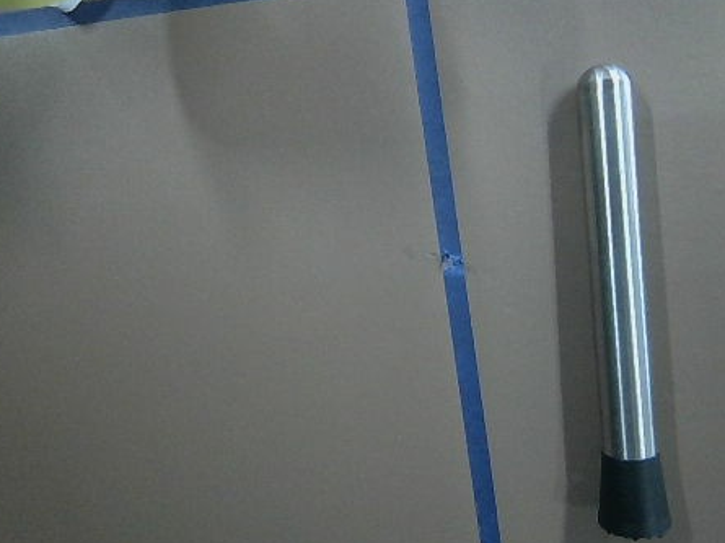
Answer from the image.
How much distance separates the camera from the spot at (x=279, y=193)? 35 centimetres.
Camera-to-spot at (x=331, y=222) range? 35 centimetres.
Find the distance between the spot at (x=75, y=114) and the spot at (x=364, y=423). 19 centimetres.
